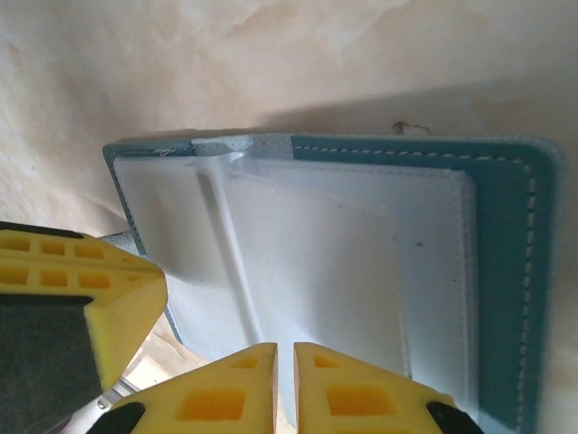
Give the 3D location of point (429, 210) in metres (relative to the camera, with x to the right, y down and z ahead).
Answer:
(0.029, -0.001, 0.080)

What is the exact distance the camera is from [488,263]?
0.079m

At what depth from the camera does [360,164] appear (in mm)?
87

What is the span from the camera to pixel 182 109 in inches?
4.95

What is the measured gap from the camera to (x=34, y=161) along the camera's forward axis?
22.1cm

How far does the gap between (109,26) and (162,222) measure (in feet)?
0.231

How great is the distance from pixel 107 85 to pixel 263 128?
0.249ft

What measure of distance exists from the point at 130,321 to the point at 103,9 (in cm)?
10.5

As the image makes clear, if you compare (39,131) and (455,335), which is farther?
(39,131)

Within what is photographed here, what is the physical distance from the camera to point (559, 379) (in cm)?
8.9

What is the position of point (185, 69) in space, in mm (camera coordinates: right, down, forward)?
(-31, -45, 117)

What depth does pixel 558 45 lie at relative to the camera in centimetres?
6.4

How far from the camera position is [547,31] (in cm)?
6.4

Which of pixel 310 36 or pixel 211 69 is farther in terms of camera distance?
pixel 211 69

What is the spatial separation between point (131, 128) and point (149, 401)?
0.112m

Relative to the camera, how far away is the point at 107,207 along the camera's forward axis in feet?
0.625

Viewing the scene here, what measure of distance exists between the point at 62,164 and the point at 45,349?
4.77 inches

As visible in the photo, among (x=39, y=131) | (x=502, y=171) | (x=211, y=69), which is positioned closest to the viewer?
(x=502, y=171)

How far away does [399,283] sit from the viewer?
92mm

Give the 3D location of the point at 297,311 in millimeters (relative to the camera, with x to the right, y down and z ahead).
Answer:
(3, 29, 121)

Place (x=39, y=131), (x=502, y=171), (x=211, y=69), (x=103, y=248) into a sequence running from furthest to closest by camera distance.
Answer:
(x=39, y=131)
(x=103, y=248)
(x=211, y=69)
(x=502, y=171)
